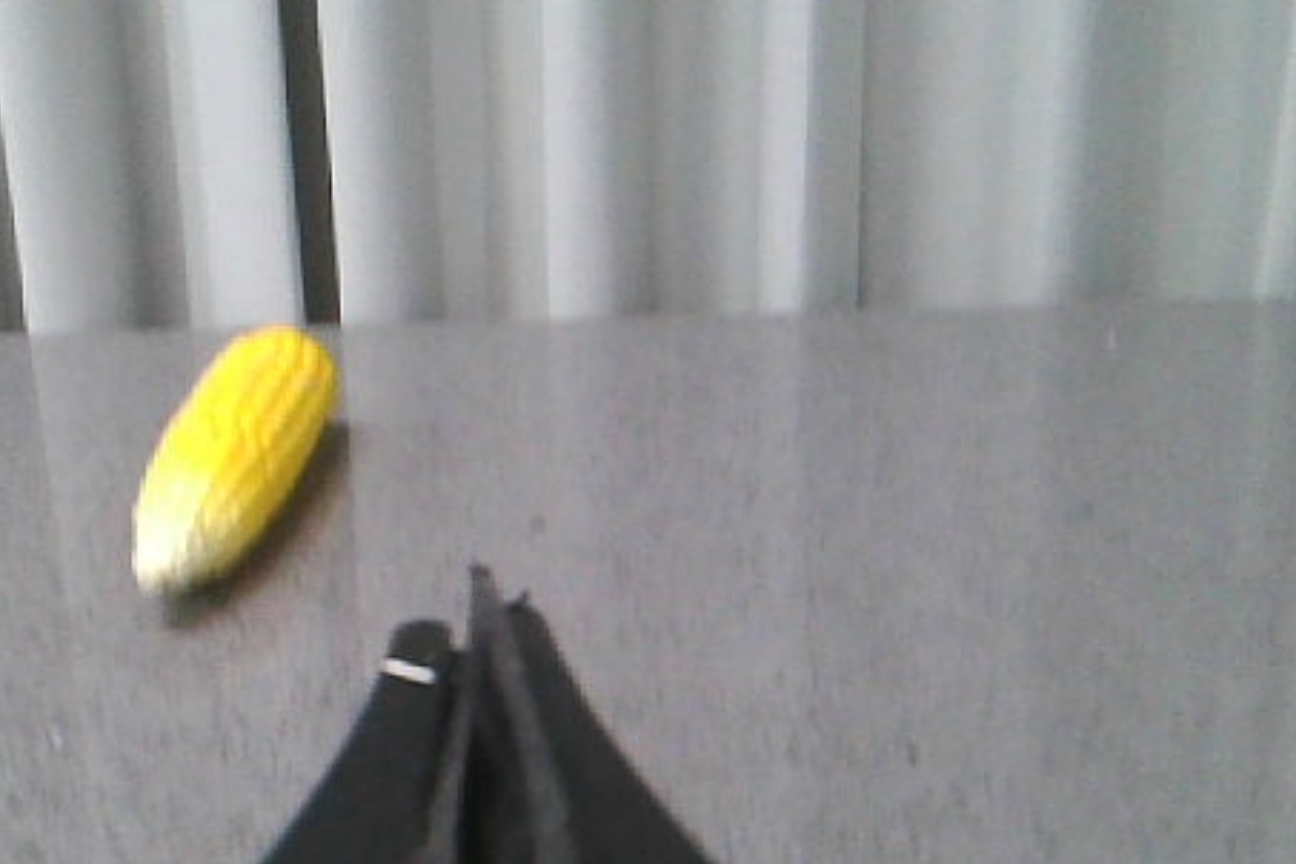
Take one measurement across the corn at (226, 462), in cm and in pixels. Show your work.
Real size: about 4.7 cm
Edges: (171, 425), (285, 502)
Size in the image = sqrt((285 - 171)^2 + (502 - 425)^2) = 138 px
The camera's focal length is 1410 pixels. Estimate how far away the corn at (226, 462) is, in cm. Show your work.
Distance from the camera = focal length * real size / size in the image = 1410 * 4.7 / 138 = 48.0 cm
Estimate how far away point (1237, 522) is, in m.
0.47
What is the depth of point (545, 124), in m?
0.72
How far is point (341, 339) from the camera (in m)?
0.75
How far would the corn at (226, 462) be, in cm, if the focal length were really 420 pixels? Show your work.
Distance from the camera = focal length * real size / size in the image = 420 * 4.7 / 138 = 14.3 cm
